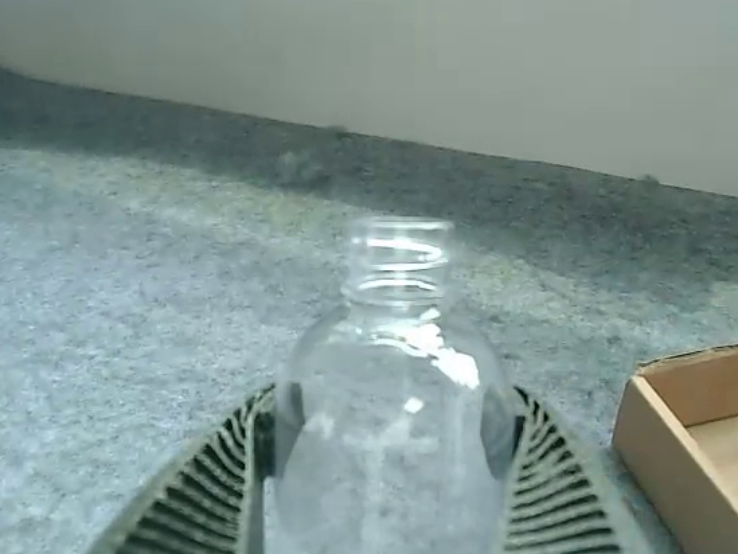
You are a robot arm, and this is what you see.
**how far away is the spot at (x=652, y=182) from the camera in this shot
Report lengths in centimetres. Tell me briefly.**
The spot at (x=652, y=182) sits about 43.1 centimetres away.

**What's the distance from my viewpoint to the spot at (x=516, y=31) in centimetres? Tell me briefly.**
41.8 centimetres.

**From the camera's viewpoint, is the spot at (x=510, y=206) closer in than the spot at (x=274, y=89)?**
yep

